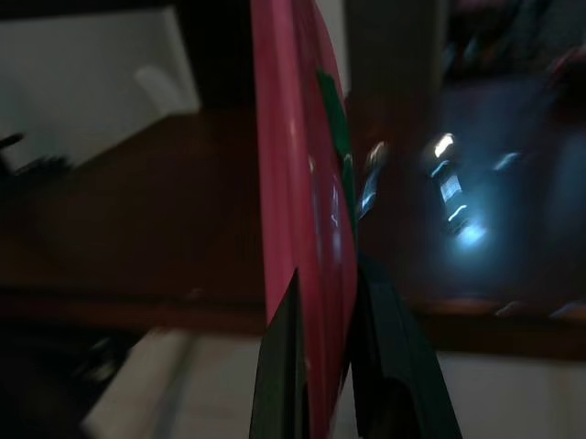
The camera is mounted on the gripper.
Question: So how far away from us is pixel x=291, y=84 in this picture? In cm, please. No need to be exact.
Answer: ~7 centimeters

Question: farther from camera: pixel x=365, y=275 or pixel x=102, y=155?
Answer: pixel x=102, y=155

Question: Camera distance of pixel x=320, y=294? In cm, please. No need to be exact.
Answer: ~7 centimeters

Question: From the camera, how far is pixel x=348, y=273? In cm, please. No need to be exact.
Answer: ~8 centimeters

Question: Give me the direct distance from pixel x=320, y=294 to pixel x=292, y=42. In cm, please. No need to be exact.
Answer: ~5 centimeters

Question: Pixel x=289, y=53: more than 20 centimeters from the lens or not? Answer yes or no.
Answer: no

